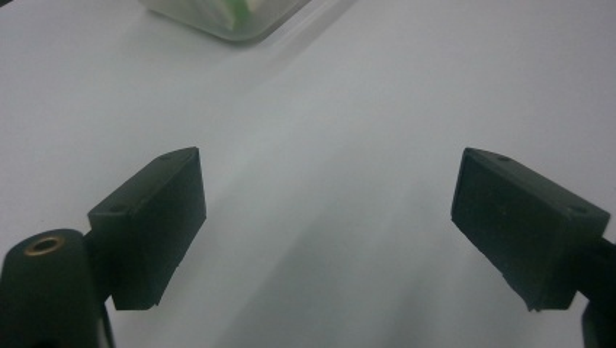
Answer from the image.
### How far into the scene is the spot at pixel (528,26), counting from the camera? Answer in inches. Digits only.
7.3

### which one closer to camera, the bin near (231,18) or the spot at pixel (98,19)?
bin near (231,18)

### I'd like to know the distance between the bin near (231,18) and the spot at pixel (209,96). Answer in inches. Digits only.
2.0

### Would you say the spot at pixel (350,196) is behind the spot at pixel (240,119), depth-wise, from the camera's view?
no

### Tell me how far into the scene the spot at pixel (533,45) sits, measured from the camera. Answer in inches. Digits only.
6.9

